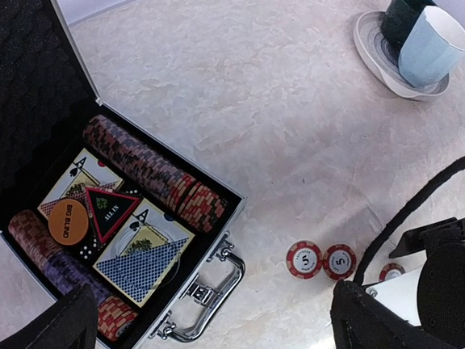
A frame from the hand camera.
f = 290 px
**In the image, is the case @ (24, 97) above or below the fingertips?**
above

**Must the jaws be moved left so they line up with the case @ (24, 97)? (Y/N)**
Y

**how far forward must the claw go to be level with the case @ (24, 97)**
16 cm

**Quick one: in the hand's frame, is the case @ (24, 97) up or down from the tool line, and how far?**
4 cm up

